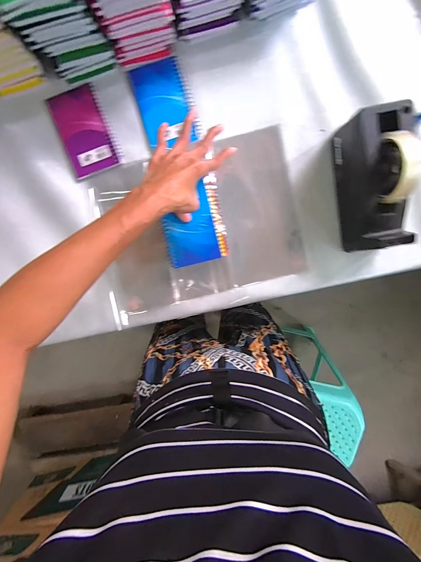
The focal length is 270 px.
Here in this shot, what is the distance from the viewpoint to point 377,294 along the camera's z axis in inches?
55.21

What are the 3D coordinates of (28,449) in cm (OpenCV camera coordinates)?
(-96.8, 89.5, 141.5)

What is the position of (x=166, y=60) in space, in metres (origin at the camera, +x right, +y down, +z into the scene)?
(-0.072, -0.362, 0.436)

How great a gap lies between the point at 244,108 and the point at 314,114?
12.0 cm

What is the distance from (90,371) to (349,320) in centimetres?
155.1

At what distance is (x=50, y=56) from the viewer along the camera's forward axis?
0.398 metres

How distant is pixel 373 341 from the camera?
1.461 meters

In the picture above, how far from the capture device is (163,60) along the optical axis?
0.436 meters

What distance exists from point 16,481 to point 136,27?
1931mm

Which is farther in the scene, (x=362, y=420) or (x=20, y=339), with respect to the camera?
(x=362, y=420)

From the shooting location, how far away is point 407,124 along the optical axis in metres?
0.371

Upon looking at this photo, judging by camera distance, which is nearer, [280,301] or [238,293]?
[238,293]

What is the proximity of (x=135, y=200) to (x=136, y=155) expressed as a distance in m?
0.202

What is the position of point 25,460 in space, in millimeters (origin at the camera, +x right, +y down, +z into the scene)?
(-980, 949, 1405)

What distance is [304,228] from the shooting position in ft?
1.543

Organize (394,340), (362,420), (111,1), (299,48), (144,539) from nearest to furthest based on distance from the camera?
(144,539)
(111,1)
(299,48)
(362,420)
(394,340)

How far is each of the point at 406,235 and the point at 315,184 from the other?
0.163 meters

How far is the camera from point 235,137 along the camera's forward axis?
1.488ft

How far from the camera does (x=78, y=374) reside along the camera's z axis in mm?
1558

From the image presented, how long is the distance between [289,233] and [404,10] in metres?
0.401

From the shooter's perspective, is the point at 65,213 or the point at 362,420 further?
the point at 362,420

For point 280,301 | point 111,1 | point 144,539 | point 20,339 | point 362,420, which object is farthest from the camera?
point 280,301

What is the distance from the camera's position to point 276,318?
136.4 cm
